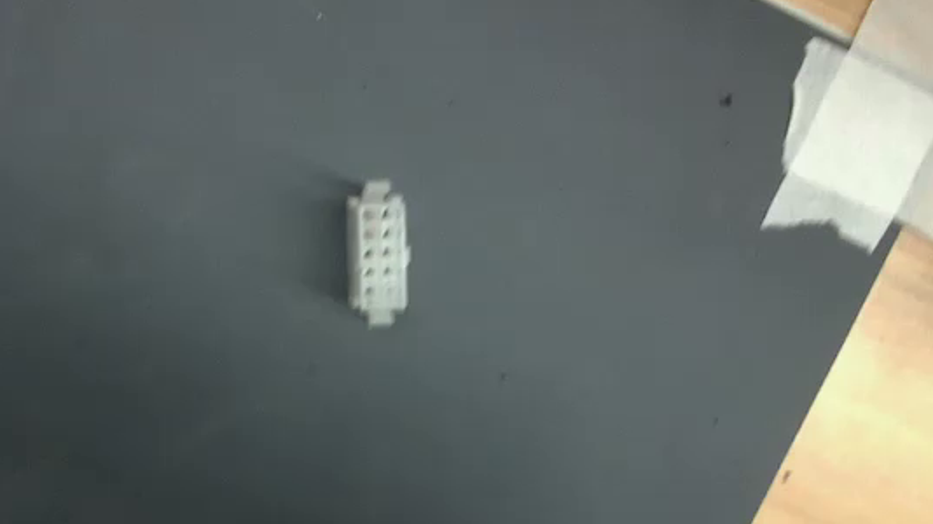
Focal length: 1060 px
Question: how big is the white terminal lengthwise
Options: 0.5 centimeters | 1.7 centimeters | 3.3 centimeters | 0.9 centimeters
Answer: 3.3 centimeters

